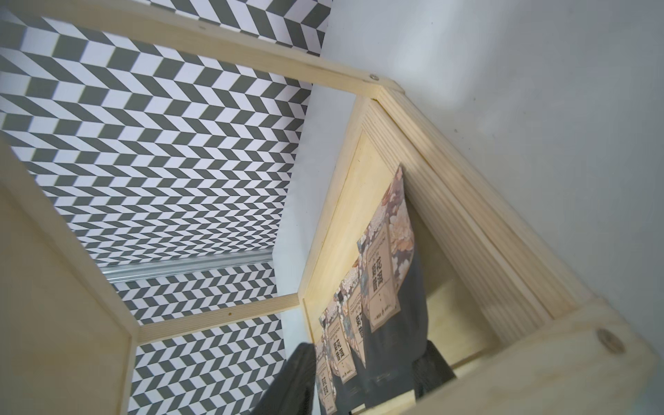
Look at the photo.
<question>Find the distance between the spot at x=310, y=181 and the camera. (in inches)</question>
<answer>15.1 inches from the camera.</answer>
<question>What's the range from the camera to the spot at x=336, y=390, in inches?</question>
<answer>Close to 8.5 inches.</answer>
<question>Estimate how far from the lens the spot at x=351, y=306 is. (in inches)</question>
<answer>7.5 inches or so.</answer>
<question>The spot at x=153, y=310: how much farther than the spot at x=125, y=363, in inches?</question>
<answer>Close to 13.9 inches.</answer>
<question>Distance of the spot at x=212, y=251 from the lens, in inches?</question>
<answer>Roughly 26.1 inches from the viewpoint.</answer>
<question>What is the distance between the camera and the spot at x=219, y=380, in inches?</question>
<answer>Its depth is about 23.2 inches.</answer>
